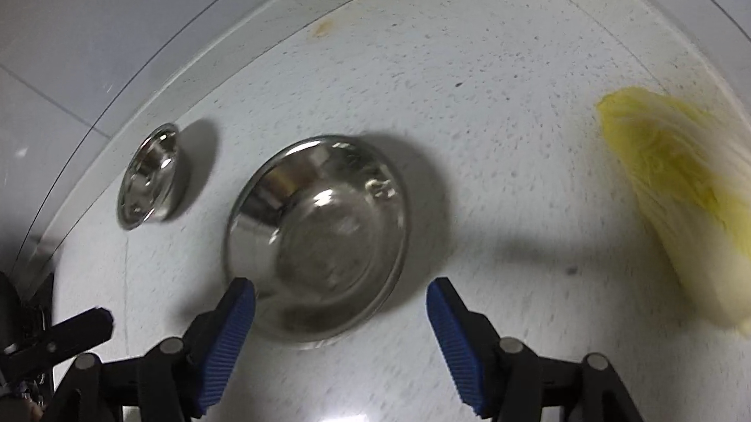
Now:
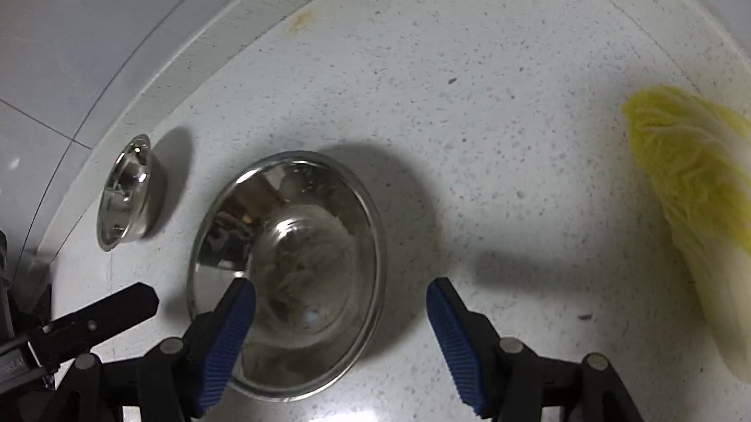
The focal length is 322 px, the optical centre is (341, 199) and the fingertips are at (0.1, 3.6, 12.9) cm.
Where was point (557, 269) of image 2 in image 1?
[545, 233]
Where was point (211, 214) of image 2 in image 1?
[247, 188]
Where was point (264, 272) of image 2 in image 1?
[294, 241]
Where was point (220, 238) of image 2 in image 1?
[256, 208]
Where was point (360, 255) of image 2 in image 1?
[382, 222]
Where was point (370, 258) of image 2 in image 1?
[391, 224]
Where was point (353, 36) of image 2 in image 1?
[372, 44]
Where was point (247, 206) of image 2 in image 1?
[284, 182]
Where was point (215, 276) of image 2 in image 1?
[249, 243]
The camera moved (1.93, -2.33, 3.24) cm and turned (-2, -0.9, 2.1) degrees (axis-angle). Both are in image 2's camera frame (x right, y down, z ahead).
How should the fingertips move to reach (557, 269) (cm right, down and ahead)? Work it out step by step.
Same point in image 1: (545, 233)
Lens distortion: too large to triangulate
Depth ≈ 12.2 cm
Right of the camera ≈ 10.1 cm
Down from the camera ≈ 3.3 cm
Offset = (right, down, depth) - fingertips = (10.1, 3.3, 12.2) - (0.1, 3.6, 12.9) = (10.0, -0.3, -0.7) cm
Would closing now pinch that exact spot? no
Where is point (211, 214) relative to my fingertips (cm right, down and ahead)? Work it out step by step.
Same point in image 1: (247, 188)
Lens distortion: too large to triangulate
Depth ≈ 19.2 cm
Right of the camera ≈ -8.2 cm
Down from the camera ≈ 0.9 cm
Offset = (right, down, depth) - fingertips = (-8.2, 0.9, 19.2) - (0.1, 3.6, 12.9) = (-8.3, -2.7, 6.3) cm
Would closing now pinch that exact spot? no
